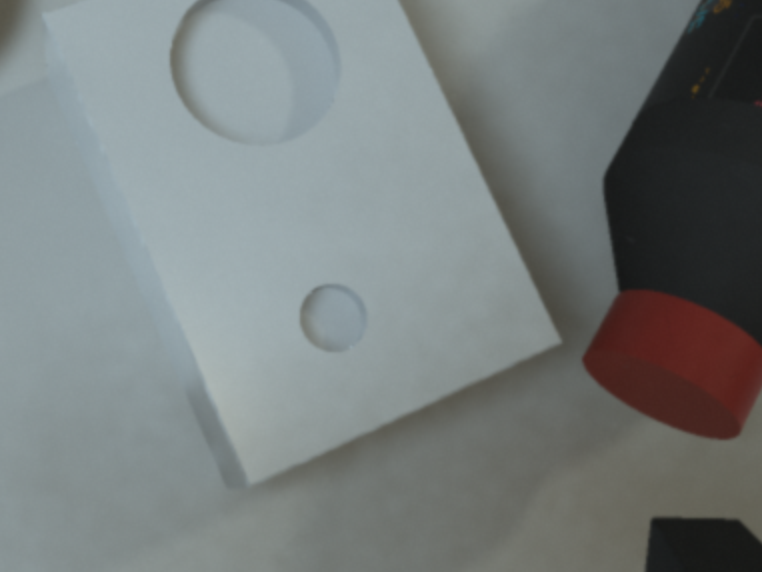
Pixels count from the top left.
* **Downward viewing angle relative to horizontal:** 73°
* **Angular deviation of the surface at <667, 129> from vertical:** 23°
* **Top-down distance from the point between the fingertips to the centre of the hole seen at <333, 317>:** 2.0 inches
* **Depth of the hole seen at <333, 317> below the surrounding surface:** 0.2 inches
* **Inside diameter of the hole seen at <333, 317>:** 0.5 inches
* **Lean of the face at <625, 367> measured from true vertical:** 0°
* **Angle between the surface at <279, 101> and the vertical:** 90°
